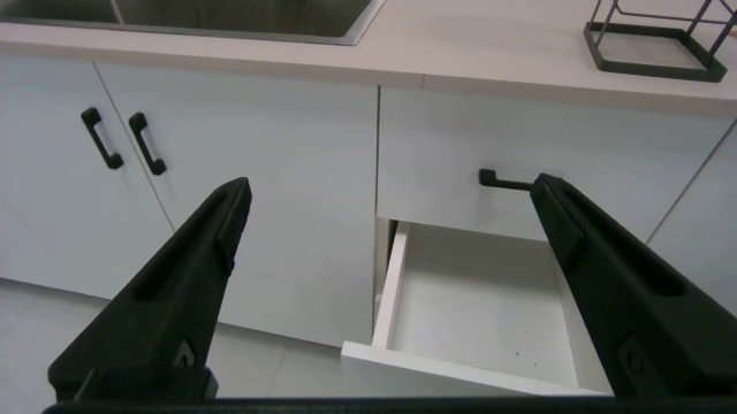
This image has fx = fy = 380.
Point (661, 312) and point (401, 127): which one is nearer to the camera? -> point (661, 312)
By how much does the camera's distance to point (417, 228) exceed its distance to point (145, 56), in millimetres? Just the number. -> 319
Need to know the nearer one: point (631, 369) or point (392, 104). -> point (631, 369)
